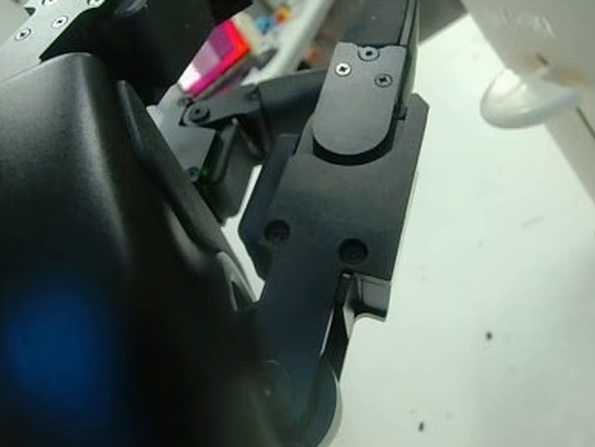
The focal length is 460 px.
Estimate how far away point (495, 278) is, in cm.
28.3
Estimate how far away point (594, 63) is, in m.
0.125
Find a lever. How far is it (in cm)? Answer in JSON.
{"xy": [537, 100], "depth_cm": 14.6}
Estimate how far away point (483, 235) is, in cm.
31.3
